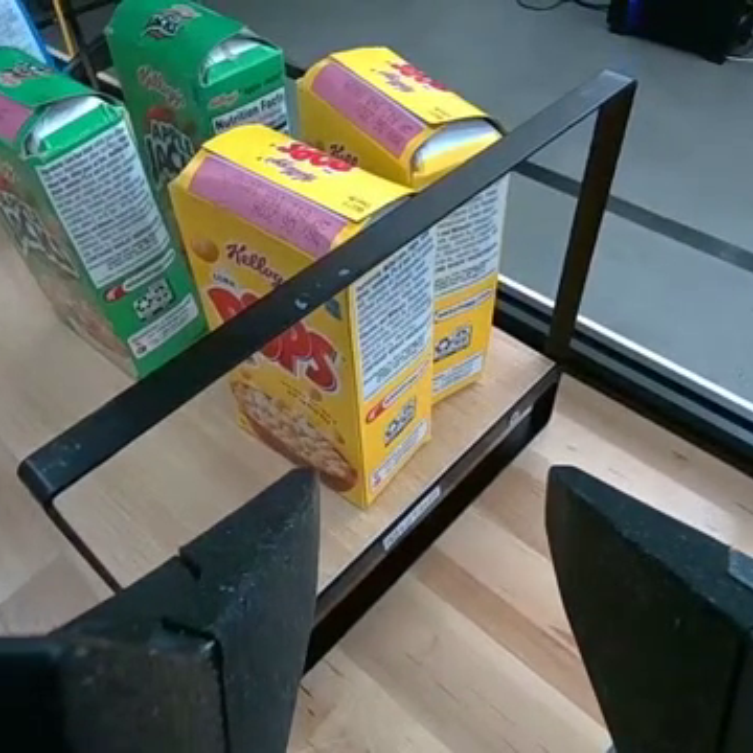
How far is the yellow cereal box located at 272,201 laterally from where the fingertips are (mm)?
It comes to 39 millimeters to the left.
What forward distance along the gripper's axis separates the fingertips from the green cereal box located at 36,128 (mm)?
141 millimeters.
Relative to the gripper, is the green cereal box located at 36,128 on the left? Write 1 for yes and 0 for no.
1
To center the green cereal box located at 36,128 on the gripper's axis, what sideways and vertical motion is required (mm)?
You'd move 123 millimeters to the left and 54 millimeters up.
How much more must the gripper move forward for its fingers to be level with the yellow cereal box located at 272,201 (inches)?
I'd say 3.8 inches.
